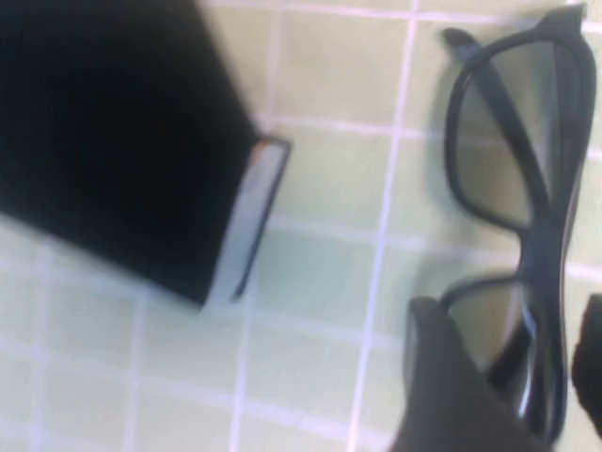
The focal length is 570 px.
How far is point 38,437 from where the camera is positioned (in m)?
0.27

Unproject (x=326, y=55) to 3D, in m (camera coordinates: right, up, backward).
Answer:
(0.010, 0.069, -0.216)

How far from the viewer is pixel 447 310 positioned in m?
0.21

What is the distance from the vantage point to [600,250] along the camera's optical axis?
0.644 feet

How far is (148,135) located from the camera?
206mm

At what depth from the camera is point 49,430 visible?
0.27 m

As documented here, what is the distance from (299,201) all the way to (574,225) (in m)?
0.10

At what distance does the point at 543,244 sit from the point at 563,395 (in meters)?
0.05

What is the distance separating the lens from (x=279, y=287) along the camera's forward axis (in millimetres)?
232

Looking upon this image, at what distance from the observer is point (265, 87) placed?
0.22 meters

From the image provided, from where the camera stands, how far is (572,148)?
184mm

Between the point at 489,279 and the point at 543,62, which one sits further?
the point at 489,279

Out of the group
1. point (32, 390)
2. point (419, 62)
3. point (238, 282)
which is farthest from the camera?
point (32, 390)

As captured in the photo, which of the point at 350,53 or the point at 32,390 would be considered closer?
the point at 350,53

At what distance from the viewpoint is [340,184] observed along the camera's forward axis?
0.721 ft

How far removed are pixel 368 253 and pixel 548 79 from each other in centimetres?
8.6

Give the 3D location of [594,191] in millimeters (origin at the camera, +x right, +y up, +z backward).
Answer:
(100, 16, -195)

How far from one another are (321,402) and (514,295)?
3.42 inches

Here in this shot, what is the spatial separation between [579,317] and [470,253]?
0.139 ft

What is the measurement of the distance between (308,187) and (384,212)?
31 millimetres

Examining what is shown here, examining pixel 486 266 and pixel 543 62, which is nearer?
pixel 543 62

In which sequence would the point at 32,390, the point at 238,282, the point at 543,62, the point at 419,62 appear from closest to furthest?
the point at 543,62
the point at 419,62
the point at 238,282
the point at 32,390

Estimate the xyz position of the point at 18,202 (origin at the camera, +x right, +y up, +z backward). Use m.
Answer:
(-0.109, 0.014, -0.223)
